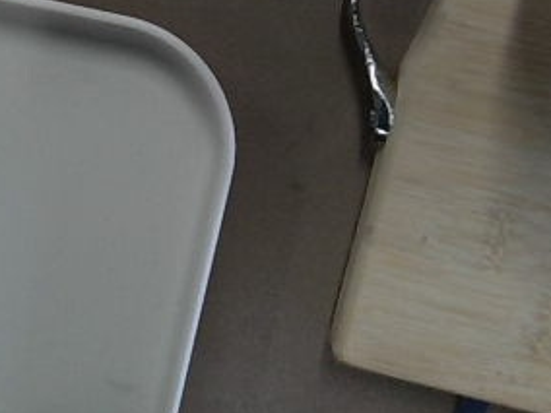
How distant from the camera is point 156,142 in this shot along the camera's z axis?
246mm

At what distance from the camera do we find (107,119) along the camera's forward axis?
0.244 m

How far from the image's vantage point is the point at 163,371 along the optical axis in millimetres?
259

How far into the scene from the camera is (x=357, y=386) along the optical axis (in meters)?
0.260

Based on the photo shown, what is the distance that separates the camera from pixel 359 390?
26.1 cm

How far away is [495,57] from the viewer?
0.744ft

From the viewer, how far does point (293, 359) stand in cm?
25.9

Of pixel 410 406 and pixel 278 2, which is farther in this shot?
pixel 410 406

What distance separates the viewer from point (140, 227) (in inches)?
9.88

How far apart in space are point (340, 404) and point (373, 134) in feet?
0.258

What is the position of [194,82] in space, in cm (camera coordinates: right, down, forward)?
(-2.2, -3.4, 24.2)

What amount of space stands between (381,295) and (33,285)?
0.319ft

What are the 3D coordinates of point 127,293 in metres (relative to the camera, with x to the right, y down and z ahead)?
(-0.042, 0.025, 0.255)

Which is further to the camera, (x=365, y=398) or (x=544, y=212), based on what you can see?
(x=365, y=398)

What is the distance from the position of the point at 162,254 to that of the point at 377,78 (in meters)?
0.077

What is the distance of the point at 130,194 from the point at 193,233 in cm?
2.0

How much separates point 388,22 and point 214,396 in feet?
0.380

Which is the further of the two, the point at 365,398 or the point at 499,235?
the point at 365,398

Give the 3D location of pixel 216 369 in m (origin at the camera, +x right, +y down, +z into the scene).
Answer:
(-0.017, 0.046, 0.260)

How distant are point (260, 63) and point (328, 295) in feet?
0.222

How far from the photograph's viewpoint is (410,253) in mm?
237
